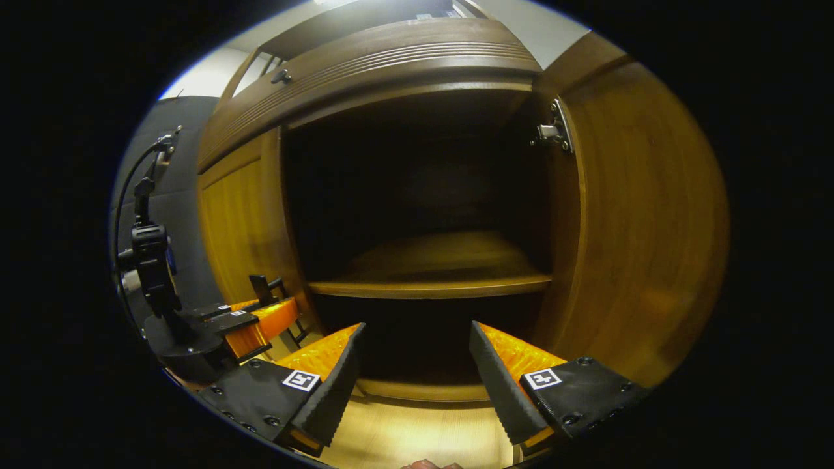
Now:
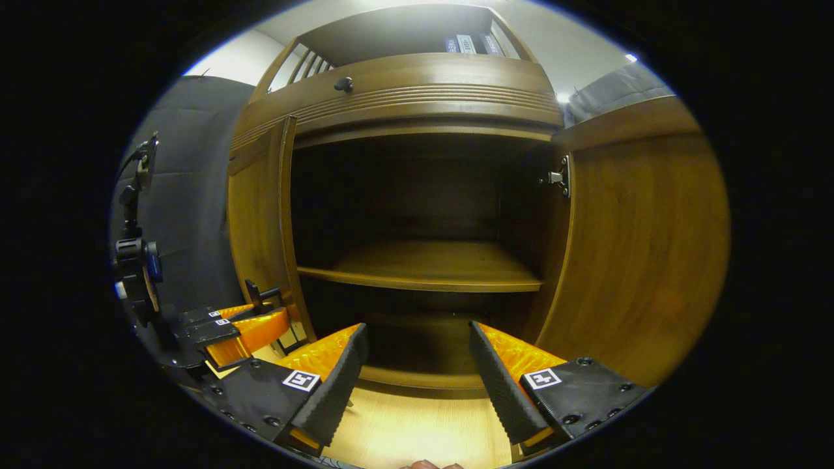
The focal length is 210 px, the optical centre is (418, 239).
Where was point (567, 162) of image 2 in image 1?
[559, 107]
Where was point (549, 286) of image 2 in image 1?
[559, 282]
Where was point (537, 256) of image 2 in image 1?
[543, 243]
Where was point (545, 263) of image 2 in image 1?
[552, 251]
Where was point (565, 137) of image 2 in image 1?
[547, 78]
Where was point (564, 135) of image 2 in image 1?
[545, 77]
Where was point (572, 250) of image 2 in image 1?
[589, 229]
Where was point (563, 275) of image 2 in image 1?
[580, 266]
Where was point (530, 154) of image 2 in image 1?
[516, 118]
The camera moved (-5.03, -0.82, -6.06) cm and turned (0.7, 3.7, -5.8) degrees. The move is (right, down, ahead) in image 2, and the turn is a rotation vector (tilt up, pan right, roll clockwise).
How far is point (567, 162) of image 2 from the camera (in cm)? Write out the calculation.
Same point in image 1: (559, 107)
Lens distortion: too large to triangulate
Estimated depth: about 17.2 cm
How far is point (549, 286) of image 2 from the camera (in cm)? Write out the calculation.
Same point in image 1: (559, 282)
Lens distortion: too large to triangulate
Estimated depth: about 22.4 cm
